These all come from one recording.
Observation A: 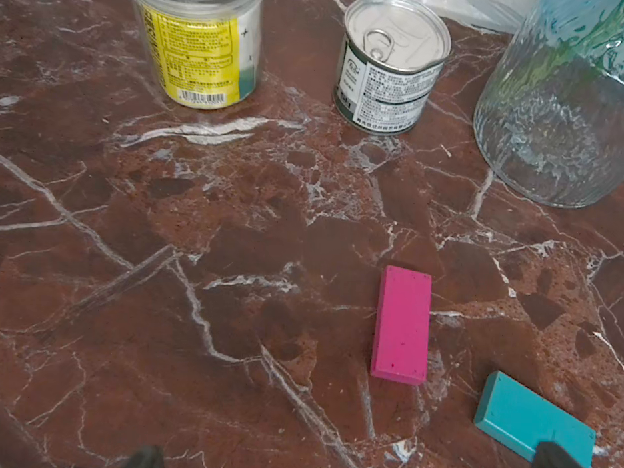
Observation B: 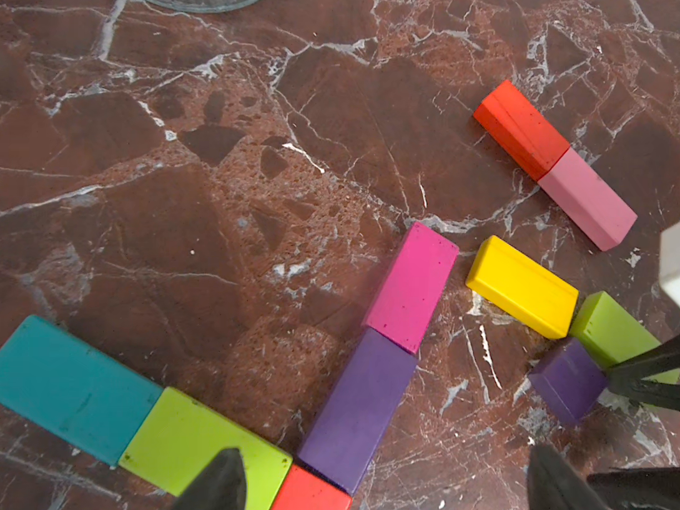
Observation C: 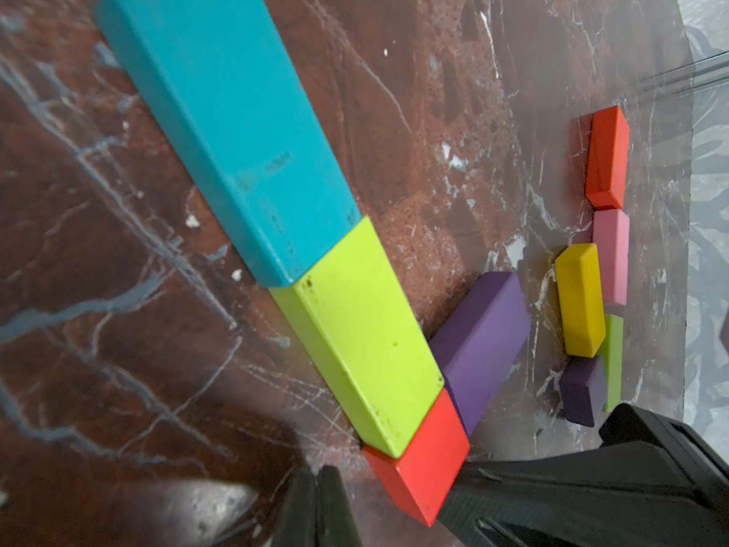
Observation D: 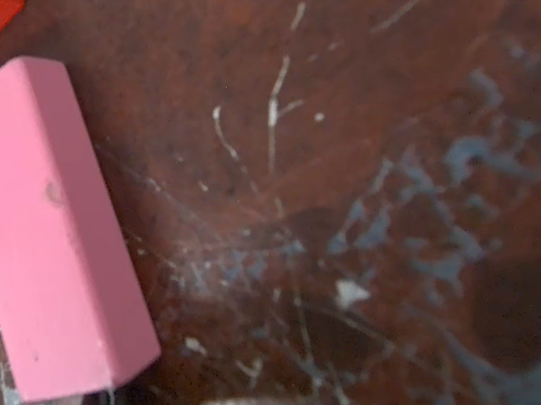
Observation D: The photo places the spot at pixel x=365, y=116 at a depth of 0.078 m.
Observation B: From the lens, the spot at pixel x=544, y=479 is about 0.081 m away.
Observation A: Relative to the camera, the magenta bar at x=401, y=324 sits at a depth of 0.256 m.
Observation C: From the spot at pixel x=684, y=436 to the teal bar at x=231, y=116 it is 0.195 m.
